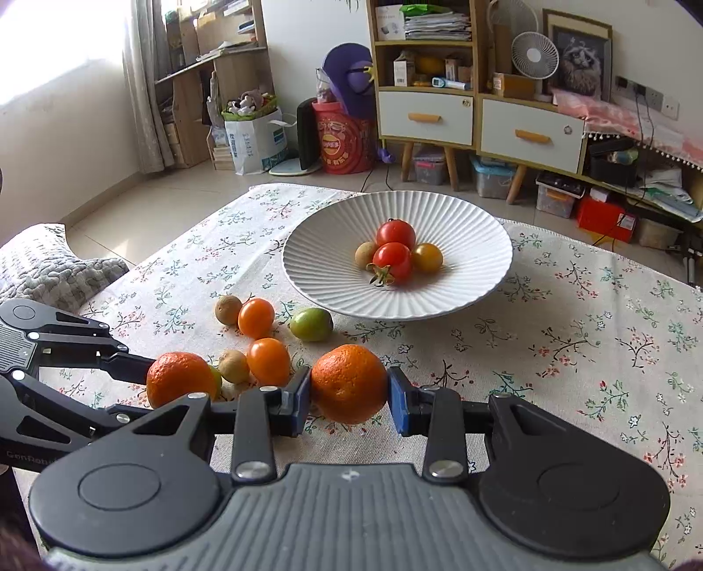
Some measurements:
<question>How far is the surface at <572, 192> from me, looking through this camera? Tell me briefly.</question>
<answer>About 878mm.</answer>
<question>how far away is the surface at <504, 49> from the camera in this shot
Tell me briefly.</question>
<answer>It's roughly 788mm from the lens.</answer>
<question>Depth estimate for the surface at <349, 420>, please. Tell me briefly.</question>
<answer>The camera is 129mm from the surface at <349, 420>.</answer>
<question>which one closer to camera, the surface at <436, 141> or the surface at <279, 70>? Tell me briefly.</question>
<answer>The surface at <436, 141> is nearer.</answer>
